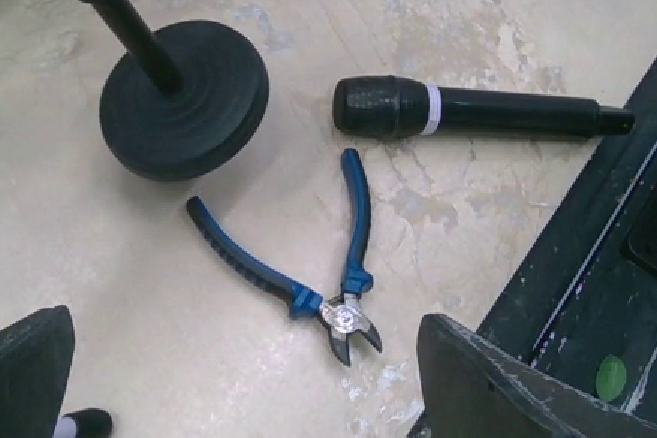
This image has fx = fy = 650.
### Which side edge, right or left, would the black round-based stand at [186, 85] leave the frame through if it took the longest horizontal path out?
right

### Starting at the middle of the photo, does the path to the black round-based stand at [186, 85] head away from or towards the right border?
away from

